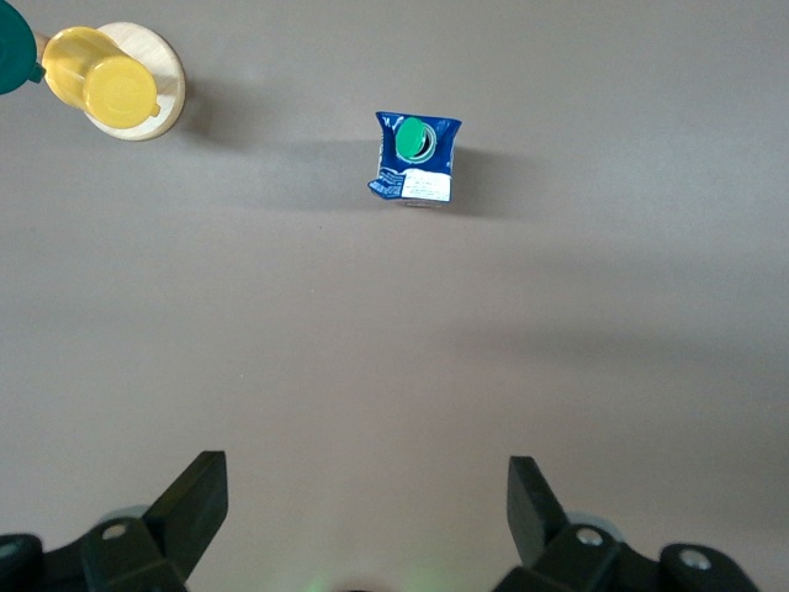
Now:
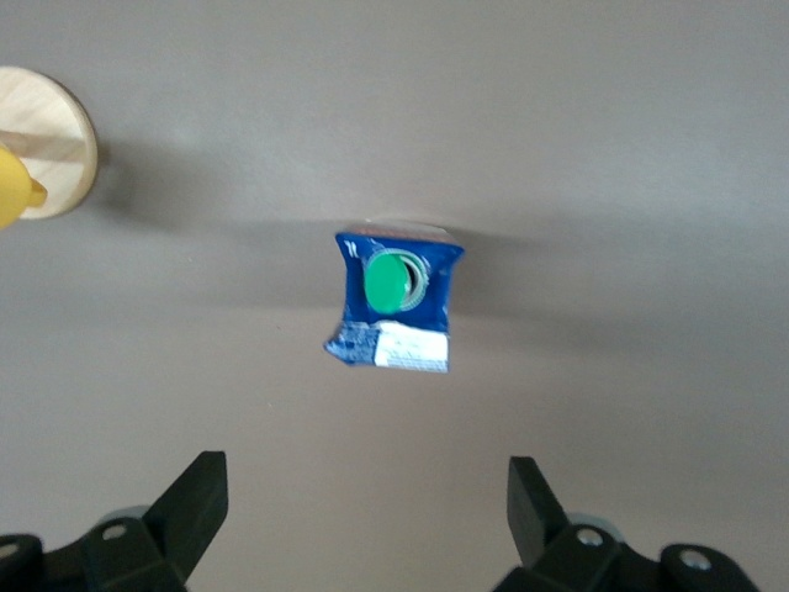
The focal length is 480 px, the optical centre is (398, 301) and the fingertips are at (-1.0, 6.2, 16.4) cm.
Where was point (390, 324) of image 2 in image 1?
[412, 171]
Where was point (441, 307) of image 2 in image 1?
[446, 162]
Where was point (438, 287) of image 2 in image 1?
[444, 148]
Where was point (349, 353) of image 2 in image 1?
[384, 189]
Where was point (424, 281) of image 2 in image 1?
[435, 142]
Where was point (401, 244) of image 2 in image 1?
[420, 118]
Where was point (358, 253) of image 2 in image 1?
[390, 124]
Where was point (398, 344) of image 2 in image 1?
[417, 183]
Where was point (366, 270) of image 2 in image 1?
[396, 132]
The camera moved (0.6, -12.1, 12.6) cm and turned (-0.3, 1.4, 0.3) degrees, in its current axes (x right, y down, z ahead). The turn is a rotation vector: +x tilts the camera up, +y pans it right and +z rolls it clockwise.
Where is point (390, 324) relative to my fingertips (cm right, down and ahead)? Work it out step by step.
In image 1: (412, 171)
Lens distortion: small
Corrected for the turn = (412, 171) rotated by (0.3, -1.4, -0.3) degrees = (400, 168)
Parallax in y = 168 - 324 = -156 px
Pixels from centre = 168 - 301 = -133 px
Depth = (focal length * move down - pixels from centre * move ahead) / parallax = (480 * (-12.1) - (-133) * 12.6) / (-156) = (-5808 - (-1675.8)) / (-156) = -4132.2 / (-156) = 26.5 cm
Right of the camera = (x - centre x) * depth / focal length = (390 - 398) * 26.5 / 480 = -0.4 cm
Down from the camera = (y - centre y) * depth / focal length = (324 - 301) * 26.5 / 480 = 1.3 cm
Offset = (right, down, depth) - fingertips = (-0.4, 1.3, 26.5) - (-1.0, 6.2, 16.4) = (0.6, -4.9, 10.1) cm
If I closed now, would that point be between the fingertips? no
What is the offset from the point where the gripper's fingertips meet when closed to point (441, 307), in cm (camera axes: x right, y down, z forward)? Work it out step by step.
In image 1: (446, 162)
Lens distortion: small
Corrected for the turn = (446, 162) rotated by (0.3, -1.4, -0.3) degrees = (434, 159)
Parallax in y = 159 - 307 = -148 px
Pixels from centre = 159 - 301 = -142 px
Depth = (focal length * move down - pixels from centre * move ahead) / parallax = (480 * (-12.1) - (-142) * 12.6) / (-148) = (-5808 - (-1789.2)) / (-148) = -4018.8 / (-148) = 27.2 cm
Right of the camera = (x - centre x) * depth / focal length = (441 - 398) * 27.2 / 480 = 2.4 cm
Down from the camera = (y - centre y) * depth / focal length = (307 - 301) * 27.2 / 480 = 0.3 cm
Offset = (right, down, depth) - fingertips = (2.4, 0.3, 27.2) - (-1.0, 6.2, 16.4) = (3.4, -5.9, 10.8) cm
If I closed now, would that point be between the fingertips? no
